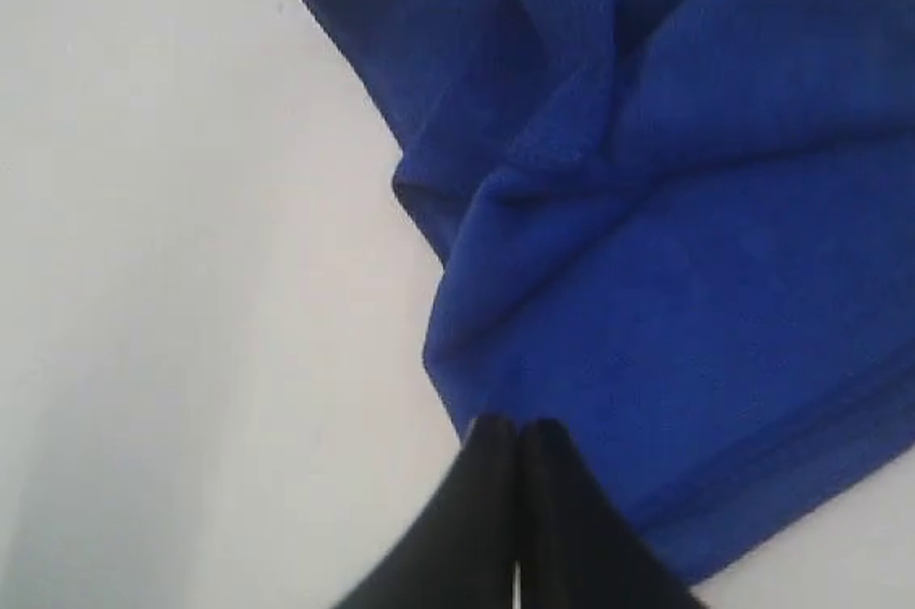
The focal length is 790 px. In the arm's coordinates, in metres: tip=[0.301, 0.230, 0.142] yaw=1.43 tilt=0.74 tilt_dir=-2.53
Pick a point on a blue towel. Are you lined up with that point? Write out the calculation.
Blue towel: pixel (713, 176)
Spot straight below the gripper: (729, 444)
Offset right in the picture ≈ -0.003 m
Offset up in the picture ≈ 0.076 m
Picture right, in the arm's axes = (cos(yaw), sin(yaw)) = (cos(1.43), sin(1.43)) = (0.140, 0.990)
Picture up, in the arm's axes = (-sin(yaw), cos(yaw)) = (-0.990, 0.140)
Move = offset right · picture right + offset up · picture up = -0.003 · (0.140, 0.990) + 0.076 · (-0.990, 0.140) = (-0.076, 0.008) m
New position = tip + move = (0.301, 0.230) + (-0.076, 0.008) = (0.225, 0.238) m
Length of the move = √((-0.076)² + 0.008²) = 0.076 m
Lined up (within 0.02 m)? 0.076 ≥ 0.02, so no
